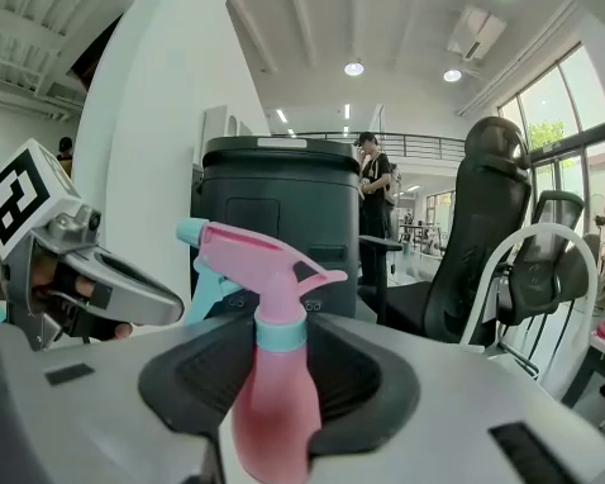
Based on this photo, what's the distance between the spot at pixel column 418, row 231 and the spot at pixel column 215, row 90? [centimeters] Approximately 531 cm
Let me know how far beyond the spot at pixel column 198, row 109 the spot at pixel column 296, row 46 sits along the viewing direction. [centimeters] Approximately 297 cm
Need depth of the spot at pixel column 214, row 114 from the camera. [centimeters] Approximately 142 cm
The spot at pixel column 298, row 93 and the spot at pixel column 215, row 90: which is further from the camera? The spot at pixel column 298, row 93
